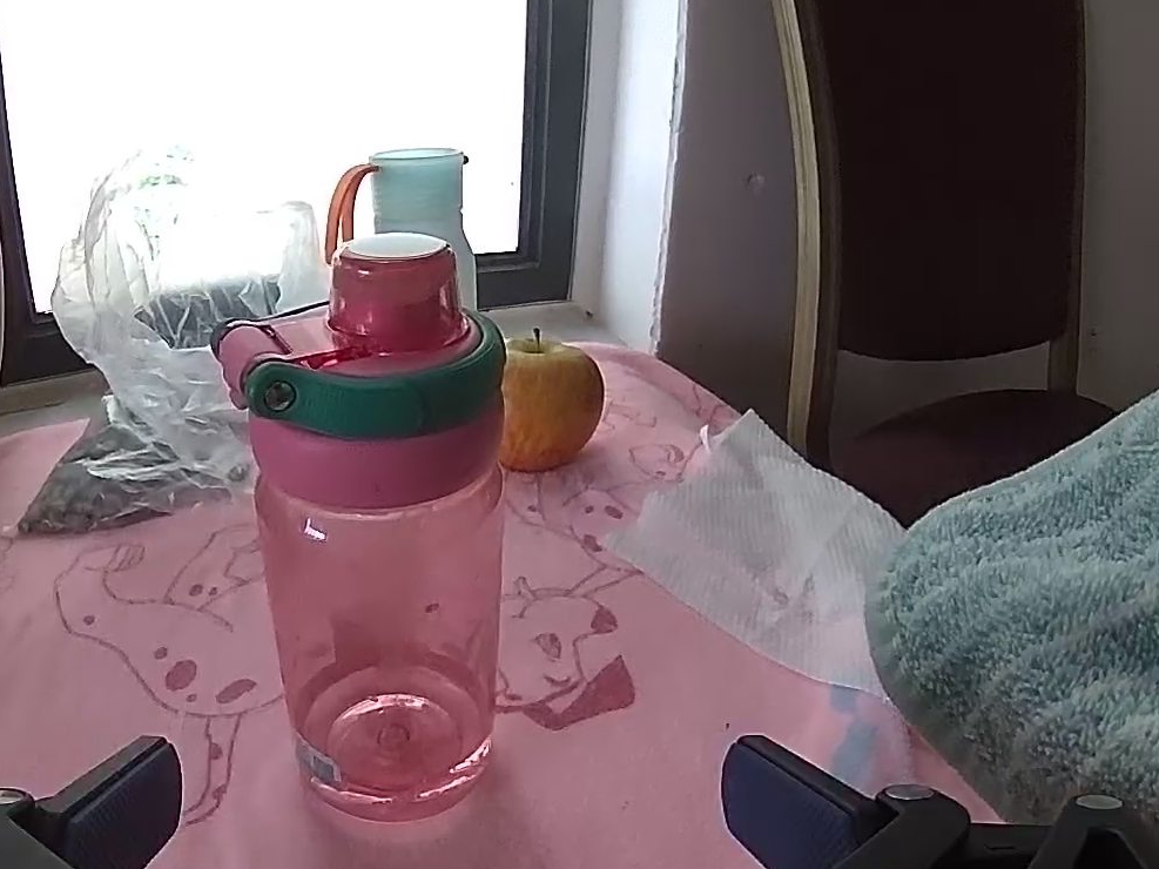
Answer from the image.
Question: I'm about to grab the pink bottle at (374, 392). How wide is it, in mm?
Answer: I'd say 67 millimetres.

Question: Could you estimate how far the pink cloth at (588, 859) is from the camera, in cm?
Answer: Around 27.5 centimetres.

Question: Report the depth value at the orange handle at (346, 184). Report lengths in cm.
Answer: It's 44.0 centimetres away.

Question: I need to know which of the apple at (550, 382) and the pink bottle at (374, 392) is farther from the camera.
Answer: Probably the apple.

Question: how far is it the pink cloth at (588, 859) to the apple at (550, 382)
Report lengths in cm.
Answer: It's about 26.3 centimetres.

